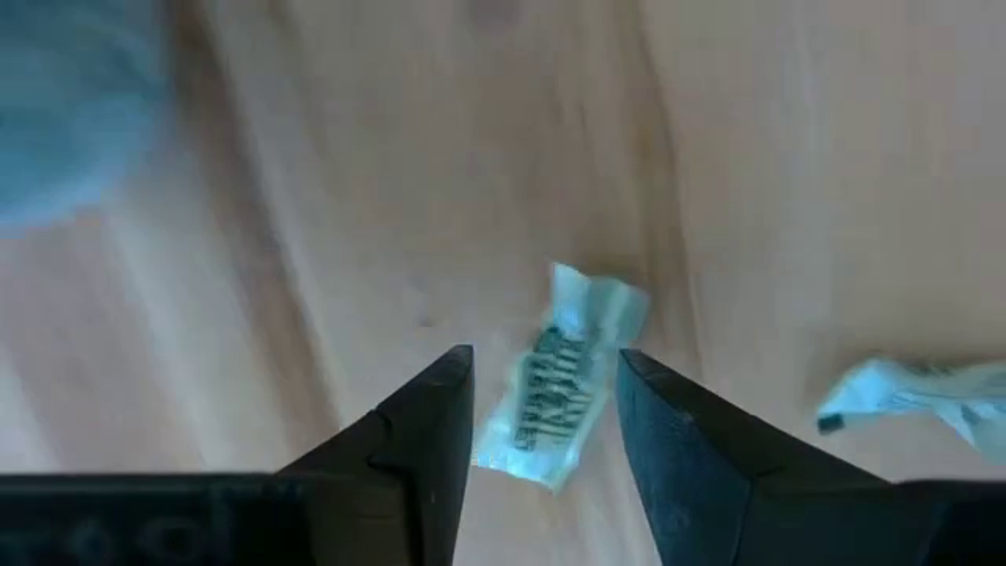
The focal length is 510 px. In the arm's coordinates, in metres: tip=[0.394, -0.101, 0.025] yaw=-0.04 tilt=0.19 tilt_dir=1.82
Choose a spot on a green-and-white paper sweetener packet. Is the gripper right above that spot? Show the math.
Green-and-white paper sweetener packet: pixel (536, 430)
Where the gripper would land: (550, 350)
Error right in the image ≈ -0.004 m
Error up in the image ≈ -0.022 m
Image right, in the arm's axes = (cos(yaw), sin(yaw)) = (cos(-0.04), sin(-0.04)) = (0.999, -0.040)
Image up, in the arm's axes = (-sin(yaw), cos(yaw)) = (0.040, 0.999)
Move = error right · image right + error up · image up = -0.004 · (0.999, -0.040) + (-0.022) · (0.040, 0.999) = (-0.005, -0.022) m
Target = tip + move = (0.394, -0.101) + (-0.005, -0.022) = (0.389, -0.123) m
Distance to move = √((-0.005)² + (-0.022)²) = 0.023 m
Lined up (within 0.02 m)? 0.023 ≥ 0.02, so no
